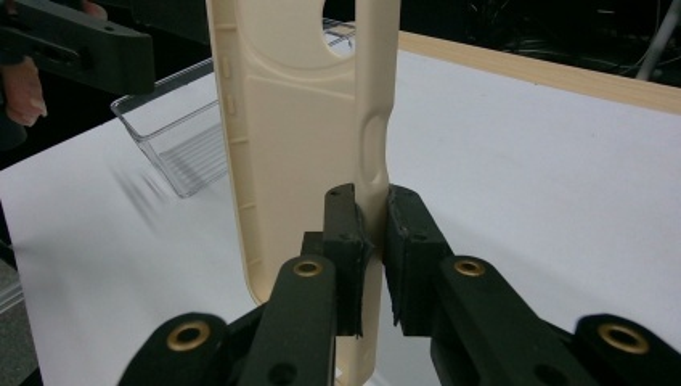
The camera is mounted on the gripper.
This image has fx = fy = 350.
Check whether the distance from the camera to the spot at pixel (x=98, y=219) is below 48 centimetres.
yep
What distance is the spot at pixel (x=546, y=211) from the camera at? A rough figure will do. Spell it out.
twenty-six centimetres
camera to the spot at pixel (x=171, y=140) distance pls
A rough figure will do. Spell it out.
thirty centimetres
Estimate the camera's range to the spot at pixel (x=179, y=121). A rough figure will do. Spell it out.
thirty centimetres
